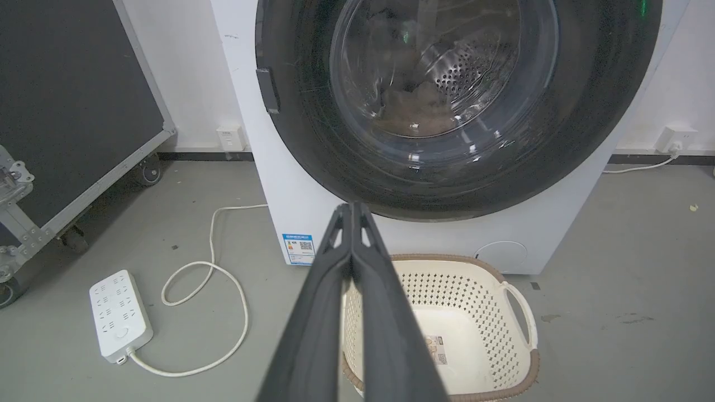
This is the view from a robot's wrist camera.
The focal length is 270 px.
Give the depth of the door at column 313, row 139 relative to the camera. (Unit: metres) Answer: 0.431 meters
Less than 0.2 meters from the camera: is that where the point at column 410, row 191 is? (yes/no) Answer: no
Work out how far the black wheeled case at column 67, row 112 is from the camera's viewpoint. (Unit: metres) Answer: 0.692 meters
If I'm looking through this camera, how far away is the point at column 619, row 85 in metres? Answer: 0.320 meters
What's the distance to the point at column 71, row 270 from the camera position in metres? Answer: 0.752 meters
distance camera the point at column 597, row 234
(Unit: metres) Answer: 0.751 meters
